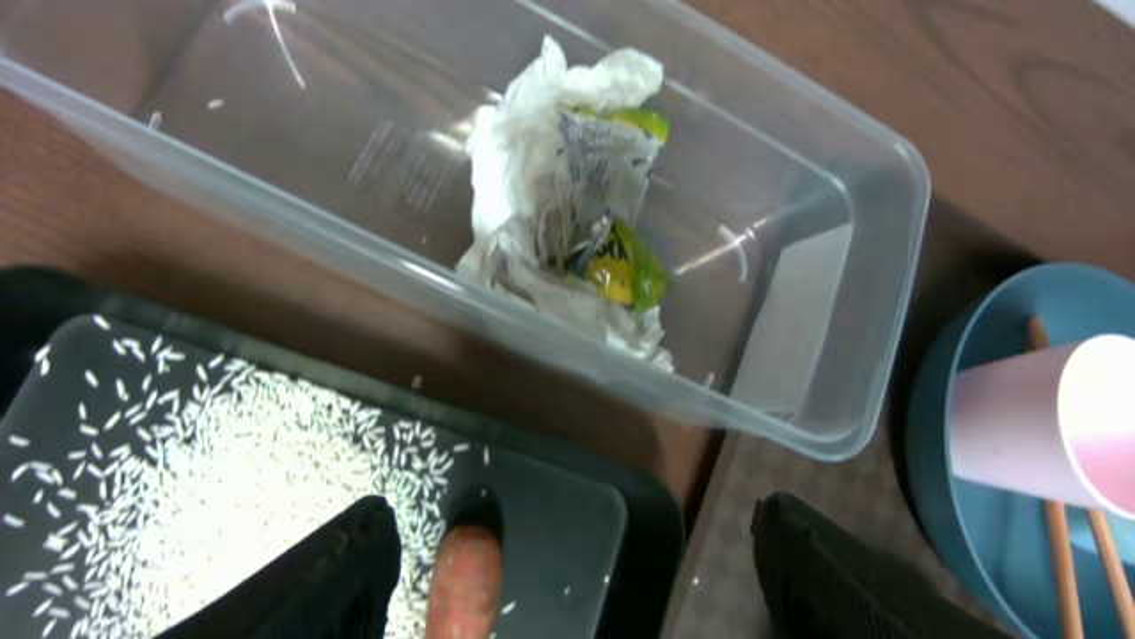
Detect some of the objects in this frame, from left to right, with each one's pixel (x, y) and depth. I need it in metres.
1. black tray: [34, 302], 0.207 m
2. brown sausage: [467, 572], 0.219 m
3. crumpled plastic wrapper: [520, 169], 0.243 m
4. clear plastic container: [790, 222], 0.289 m
5. blue bowl: [995, 540], 0.315 m
6. wooden chopstick: [1056, 517], 0.284 m
7. pink cup: [1057, 423], 0.232 m

